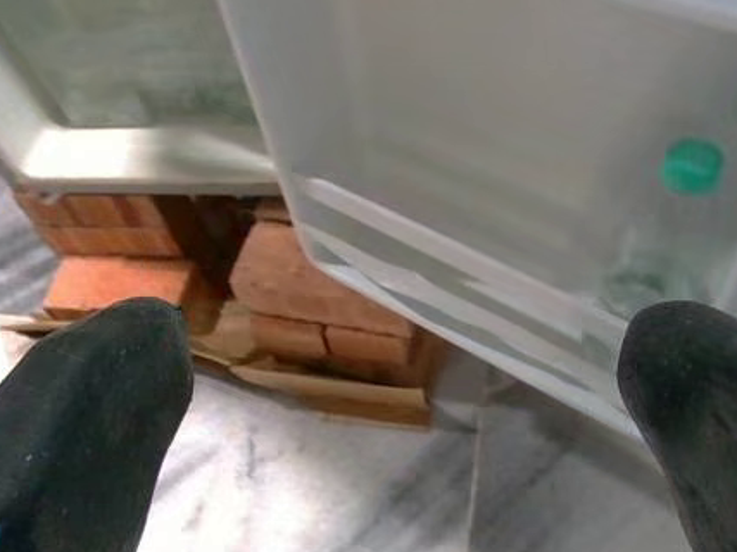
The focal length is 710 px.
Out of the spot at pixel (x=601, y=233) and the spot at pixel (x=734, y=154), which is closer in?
the spot at pixel (x=734, y=154)
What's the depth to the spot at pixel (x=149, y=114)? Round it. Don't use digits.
eighty-five centimetres
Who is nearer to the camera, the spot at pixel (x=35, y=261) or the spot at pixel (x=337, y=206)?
the spot at pixel (x=337, y=206)
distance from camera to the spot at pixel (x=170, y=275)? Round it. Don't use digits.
ninety-four centimetres
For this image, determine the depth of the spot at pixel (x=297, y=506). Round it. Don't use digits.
eighty centimetres
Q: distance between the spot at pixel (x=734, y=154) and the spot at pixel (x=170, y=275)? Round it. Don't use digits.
seventy-five centimetres
